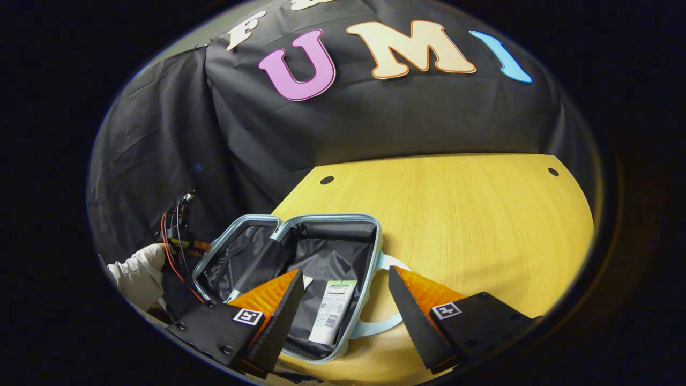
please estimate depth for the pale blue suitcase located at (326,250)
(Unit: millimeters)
355 millimeters from the camera.

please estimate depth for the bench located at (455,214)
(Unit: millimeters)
328 millimeters from the camera.

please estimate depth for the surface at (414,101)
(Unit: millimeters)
418 millimeters from the camera.

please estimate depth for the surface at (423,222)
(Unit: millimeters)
346 millimeters from the camera.

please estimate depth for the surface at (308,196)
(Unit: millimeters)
574 millimeters from the camera.

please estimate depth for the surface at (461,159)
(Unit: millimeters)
477 millimeters from the camera.

